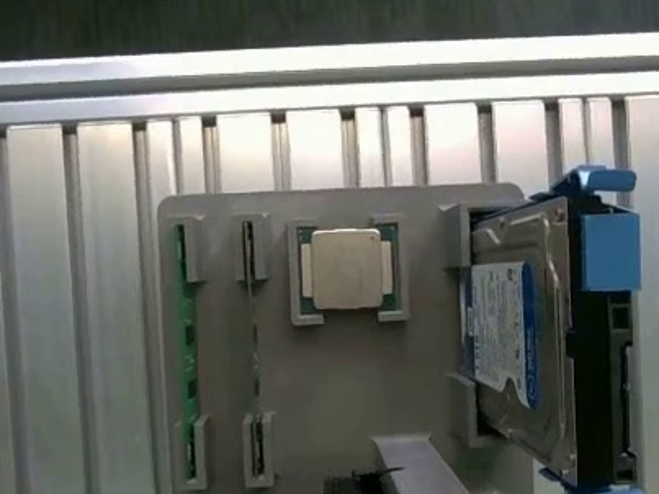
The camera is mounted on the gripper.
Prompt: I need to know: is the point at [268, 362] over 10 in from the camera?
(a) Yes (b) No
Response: a

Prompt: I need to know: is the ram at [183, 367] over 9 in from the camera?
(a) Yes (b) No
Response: a

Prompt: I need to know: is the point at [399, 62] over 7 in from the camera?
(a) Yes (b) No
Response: a

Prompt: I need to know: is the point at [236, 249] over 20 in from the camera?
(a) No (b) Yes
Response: a

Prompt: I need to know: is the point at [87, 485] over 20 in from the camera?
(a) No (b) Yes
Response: a

